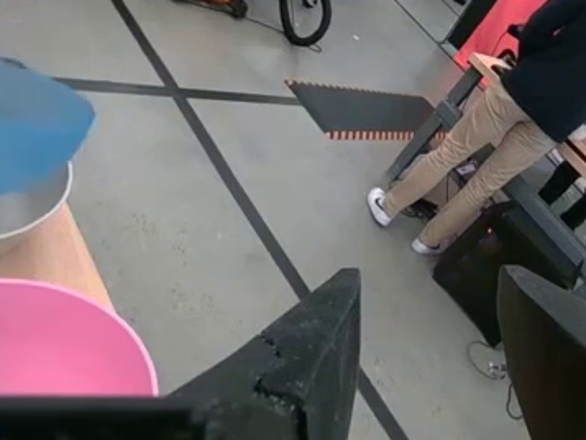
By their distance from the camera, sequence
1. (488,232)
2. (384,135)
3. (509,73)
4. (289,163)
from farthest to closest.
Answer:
1. (384,135)
2. (289,163)
3. (488,232)
4. (509,73)

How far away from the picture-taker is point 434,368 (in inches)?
82.07

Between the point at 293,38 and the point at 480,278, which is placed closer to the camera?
the point at 480,278

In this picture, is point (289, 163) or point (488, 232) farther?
point (289, 163)

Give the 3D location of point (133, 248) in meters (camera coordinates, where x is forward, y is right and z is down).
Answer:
(1.841, -0.509, 0.091)

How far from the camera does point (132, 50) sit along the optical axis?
103.14 inches

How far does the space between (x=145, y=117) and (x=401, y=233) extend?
129.3 cm

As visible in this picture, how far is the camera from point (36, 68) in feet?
7.307

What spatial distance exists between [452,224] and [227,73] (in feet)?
4.686

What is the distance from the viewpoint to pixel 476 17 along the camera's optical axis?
5.033 metres

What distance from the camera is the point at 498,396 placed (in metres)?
2.140

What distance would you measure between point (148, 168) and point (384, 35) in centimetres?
314.8

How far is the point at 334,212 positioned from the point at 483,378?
985mm

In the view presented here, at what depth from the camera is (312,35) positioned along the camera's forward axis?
3.431m

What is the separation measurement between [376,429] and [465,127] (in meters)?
1.215

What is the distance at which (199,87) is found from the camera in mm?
2668

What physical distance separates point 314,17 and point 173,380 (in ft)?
9.372

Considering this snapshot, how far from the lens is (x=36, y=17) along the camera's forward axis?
2453 mm

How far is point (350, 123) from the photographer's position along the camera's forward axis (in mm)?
3143

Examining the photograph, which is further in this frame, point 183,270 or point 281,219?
point 281,219

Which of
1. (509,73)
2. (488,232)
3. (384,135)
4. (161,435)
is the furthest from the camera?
(384,135)

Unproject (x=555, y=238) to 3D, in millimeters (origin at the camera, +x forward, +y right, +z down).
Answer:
(2165, 1143, 85)

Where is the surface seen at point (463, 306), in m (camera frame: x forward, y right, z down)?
(2.421, 0.806, 0.407)
